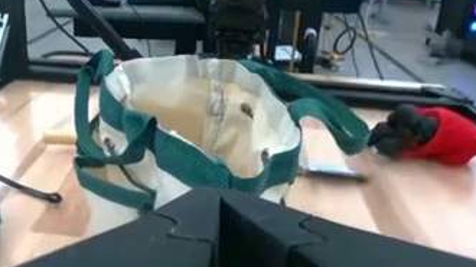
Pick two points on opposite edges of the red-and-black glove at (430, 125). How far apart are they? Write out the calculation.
True size ≈ 6.2 cm
Opposite edges: (427, 157), (433, 107)
Size in pixels = √((433 - 427)² + (157 - 107)²) = 50 px
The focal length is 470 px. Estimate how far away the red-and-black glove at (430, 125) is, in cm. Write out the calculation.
Depth = focal length · true size / size in pixels = 470 · 6.2 / 50 = 58.3 cm
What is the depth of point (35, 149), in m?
0.544
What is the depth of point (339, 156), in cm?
57.1
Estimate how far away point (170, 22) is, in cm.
108.6
